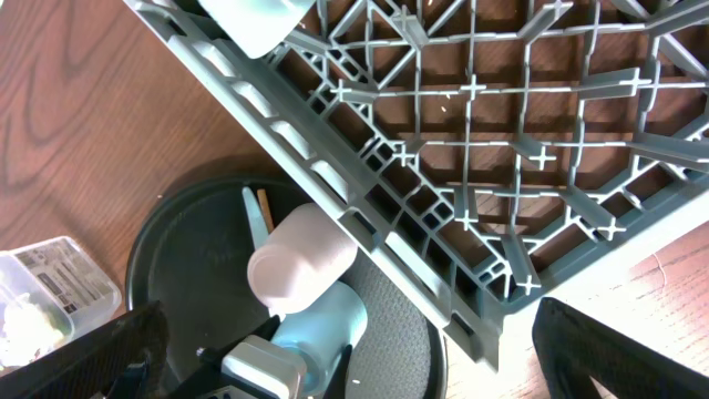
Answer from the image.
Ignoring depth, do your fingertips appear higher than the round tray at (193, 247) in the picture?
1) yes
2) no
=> 2
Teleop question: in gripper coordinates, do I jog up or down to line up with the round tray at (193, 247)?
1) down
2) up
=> 1
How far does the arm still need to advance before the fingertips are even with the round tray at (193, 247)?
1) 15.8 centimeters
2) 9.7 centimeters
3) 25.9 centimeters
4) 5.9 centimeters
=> 3
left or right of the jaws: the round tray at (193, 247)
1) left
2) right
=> 1
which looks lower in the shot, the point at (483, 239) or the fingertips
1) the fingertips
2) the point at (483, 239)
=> 1
